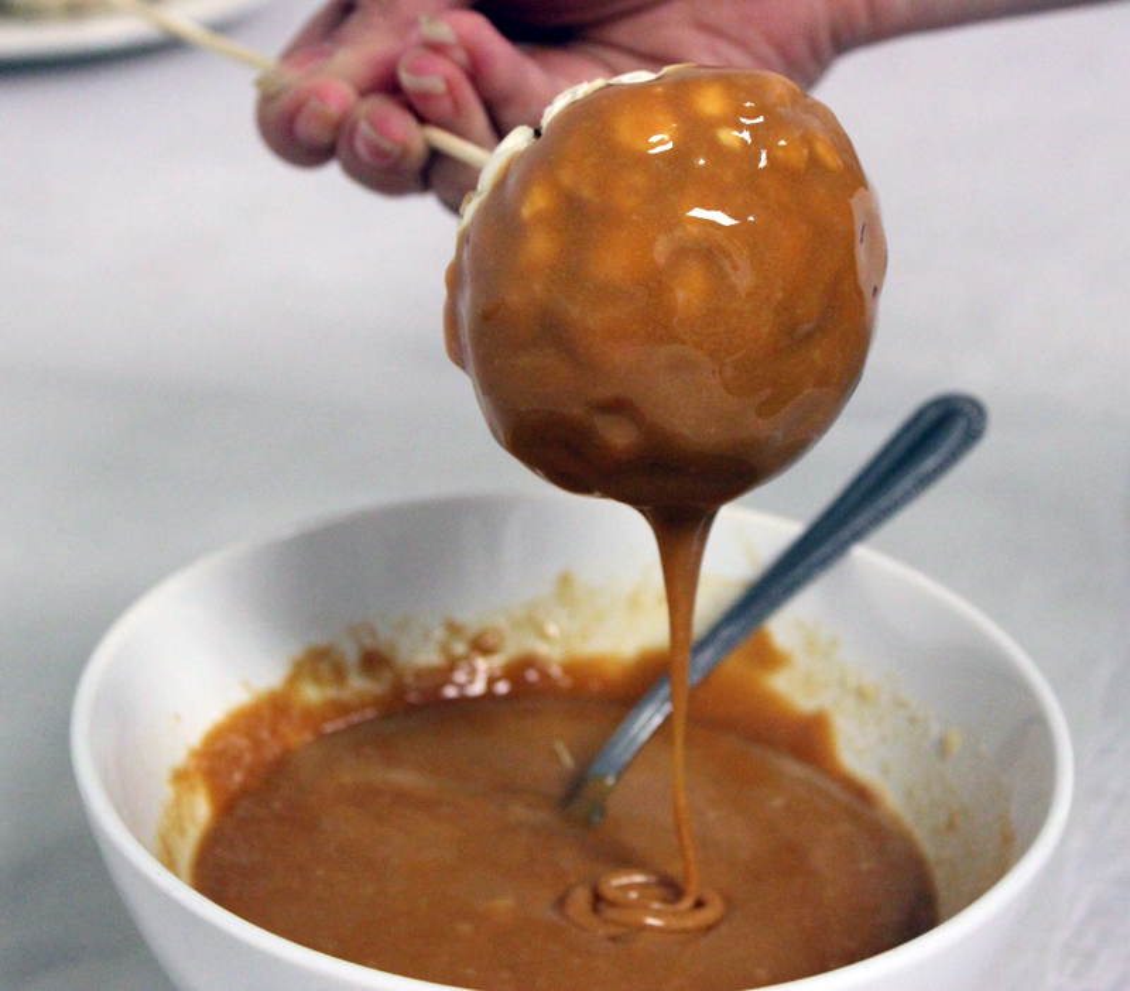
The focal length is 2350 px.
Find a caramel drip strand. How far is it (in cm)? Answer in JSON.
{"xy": [647, 887], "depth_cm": 39.6}
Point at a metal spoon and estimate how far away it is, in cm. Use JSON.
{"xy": [797, 568], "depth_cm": 44.2}
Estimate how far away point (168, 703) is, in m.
0.415
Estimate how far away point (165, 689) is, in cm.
41.5
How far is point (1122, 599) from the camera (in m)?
0.495
